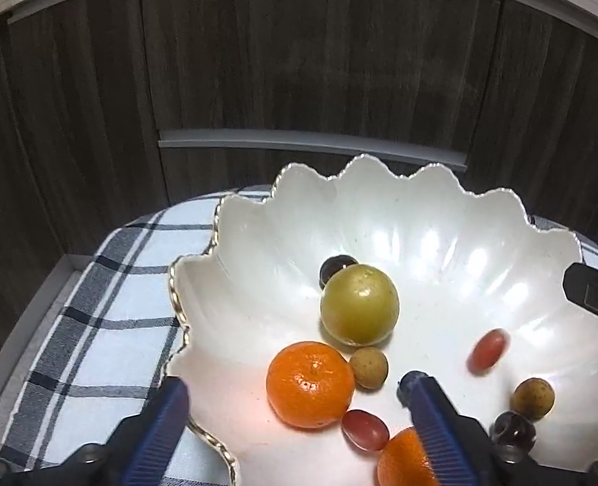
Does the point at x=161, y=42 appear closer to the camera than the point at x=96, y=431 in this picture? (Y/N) N
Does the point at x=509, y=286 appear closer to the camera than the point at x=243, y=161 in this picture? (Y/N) Y
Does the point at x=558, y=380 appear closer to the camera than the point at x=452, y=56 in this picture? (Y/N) Y
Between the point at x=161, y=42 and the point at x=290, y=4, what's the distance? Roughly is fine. ~23 cm
